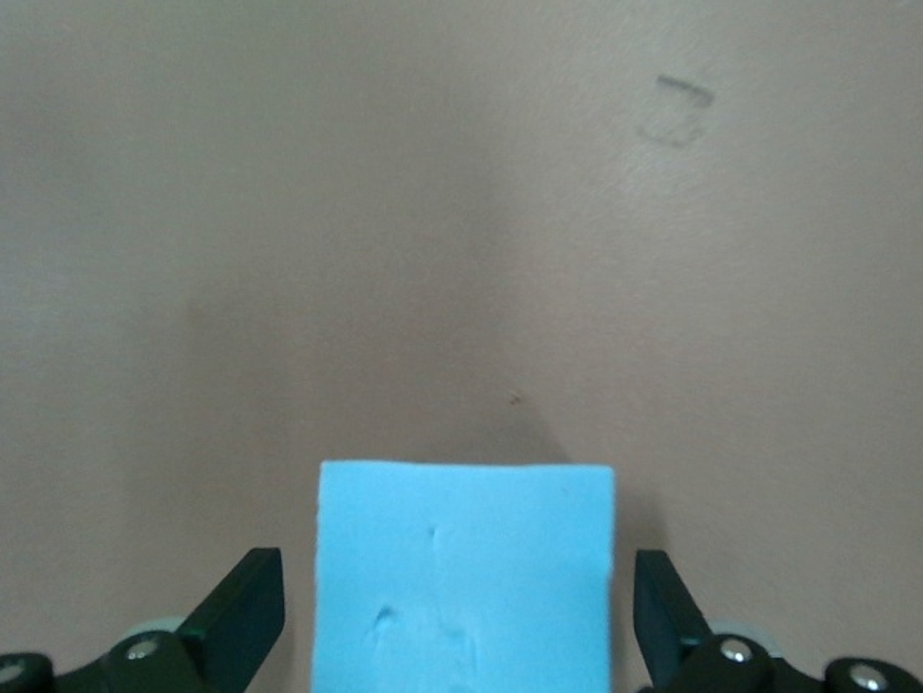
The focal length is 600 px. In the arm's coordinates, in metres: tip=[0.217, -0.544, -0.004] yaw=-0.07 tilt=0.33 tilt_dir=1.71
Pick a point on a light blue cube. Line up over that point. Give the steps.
Light blue cube: pixel (464, 590)
Where the gripper would land: (458, 583)
Error right in the picture: about 0.005 m
Error up in the picture: about 0.002 m
Picture right, in the arm's axes = (cos(yaw), sin(yaw)) = (cos(-0.07), sin(-0.07)) = (0.998, -0.070)
Picture up, in the arm's axes = (-sin(yaw), cos(yaw)) = (0.070, 0.998)
Move = error right * picture right + error up * picture up = 0.005 * (0.998, -0.070) + 0.002 * (0.070, 0.998) = (0.005, 0.002) m
New position = tip + move = (0.217, -0.544) + (0.005, 0.002) = (0.222, -0.542) m
Length of the move = sqrt(0.005^2 + 0.002^2) = 0.005 m
Already lined up (within 0.02 m)? 0.005 < 0.02, so yes
